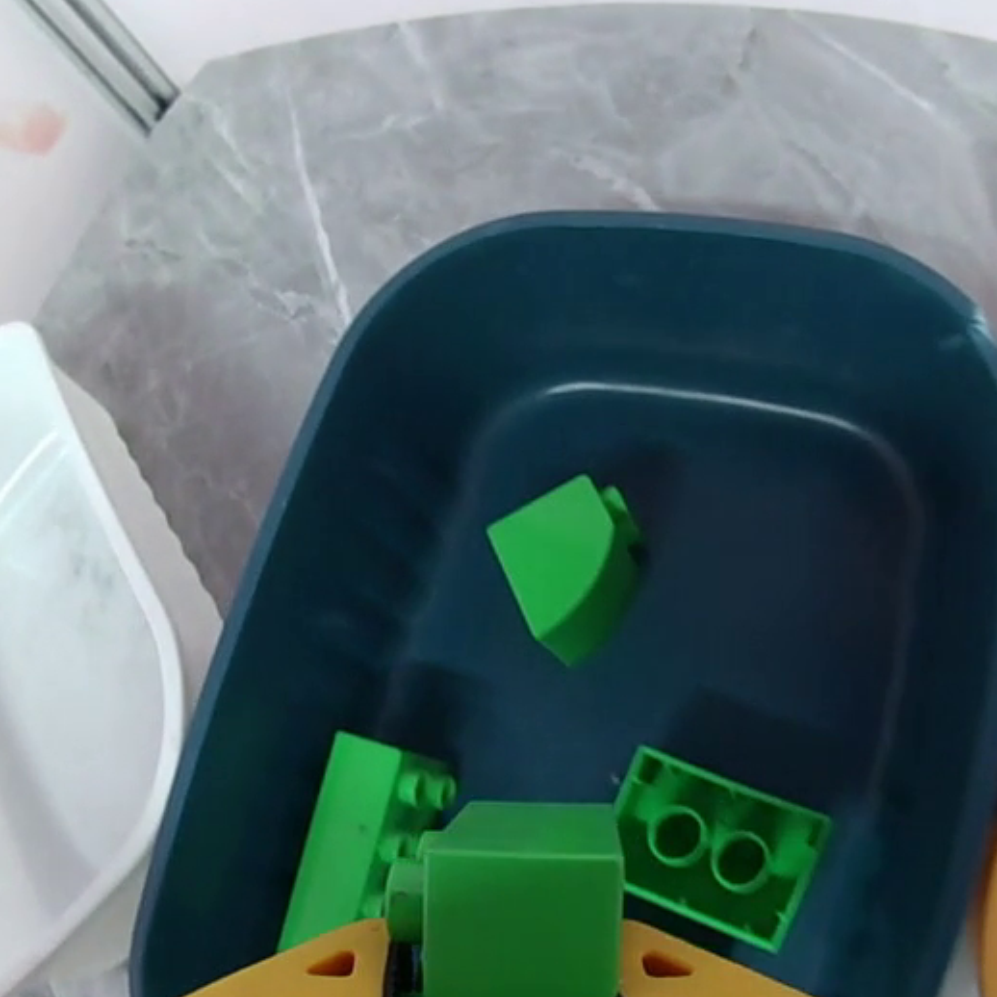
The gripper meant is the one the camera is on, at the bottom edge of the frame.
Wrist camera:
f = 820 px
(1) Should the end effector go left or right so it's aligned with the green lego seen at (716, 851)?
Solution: right
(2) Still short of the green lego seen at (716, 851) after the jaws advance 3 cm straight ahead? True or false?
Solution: True.
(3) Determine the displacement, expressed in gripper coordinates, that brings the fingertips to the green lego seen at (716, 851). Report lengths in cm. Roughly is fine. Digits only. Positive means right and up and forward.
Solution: [5, -5, 6]
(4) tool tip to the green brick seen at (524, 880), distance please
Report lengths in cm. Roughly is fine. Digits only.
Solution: 3
